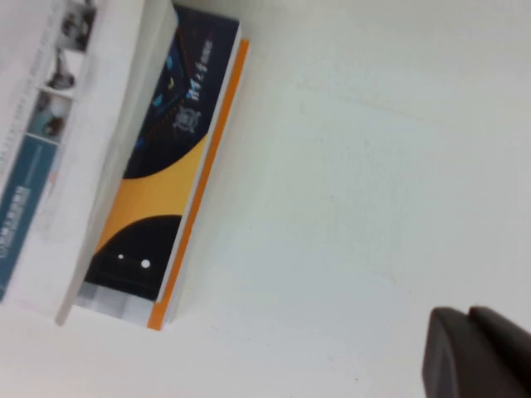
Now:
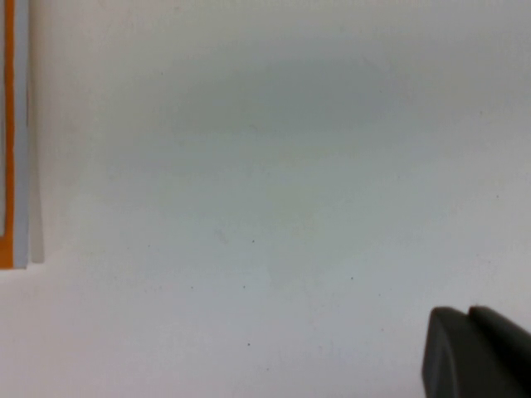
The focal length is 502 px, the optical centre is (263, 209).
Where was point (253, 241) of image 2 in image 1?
[356, 378]
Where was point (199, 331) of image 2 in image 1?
out of view
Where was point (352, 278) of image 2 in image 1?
out of view
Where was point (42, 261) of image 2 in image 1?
[174, 319]
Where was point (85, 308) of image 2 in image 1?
[196, 377]
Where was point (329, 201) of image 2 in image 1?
hidden
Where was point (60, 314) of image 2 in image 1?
[173, 373]
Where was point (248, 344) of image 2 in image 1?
out of view
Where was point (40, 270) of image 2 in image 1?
[168, 327]
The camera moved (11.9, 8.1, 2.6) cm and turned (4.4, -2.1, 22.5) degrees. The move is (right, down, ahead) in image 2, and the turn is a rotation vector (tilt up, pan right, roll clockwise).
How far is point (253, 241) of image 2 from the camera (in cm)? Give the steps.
In image 1: (356, 378)
Lens distortion: small
Corrected for the turn = (356, 378) rotated by (-4.4, 2.1, -22.5) degrees = (445, 369)
Disparity in x = 445 - 253 = 192 px
Pixels from centre = 445 - 263 = 182 px
Depth = (focal length · move right - pixels from centre · move ahead) / disparity = (502 · 11.9 - 182 · 2.6) / 192 = (5973.8 - 473.2) / 192 = 5500.6 / 192 = 28.6 cm
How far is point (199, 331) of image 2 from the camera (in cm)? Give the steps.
In image 1: out of view, so can't triangulate
Depth by eye ≈ 28.1 cm
